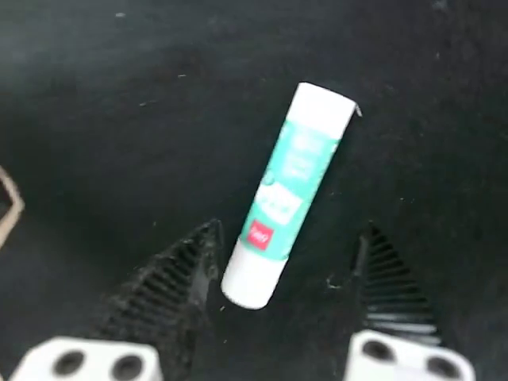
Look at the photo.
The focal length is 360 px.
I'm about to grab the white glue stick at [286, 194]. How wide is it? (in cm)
2.0 cm.
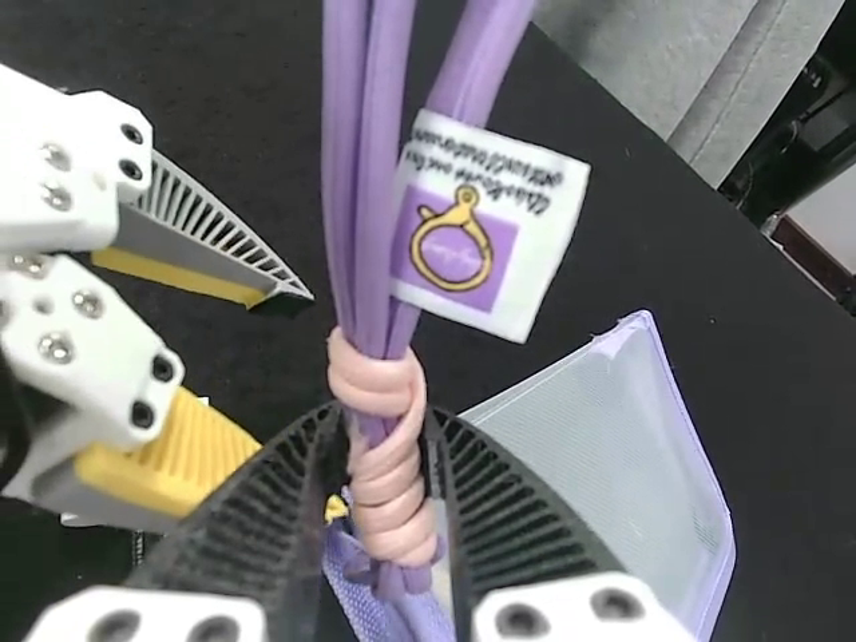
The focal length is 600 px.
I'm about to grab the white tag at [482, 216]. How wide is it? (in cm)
2.8 cm.
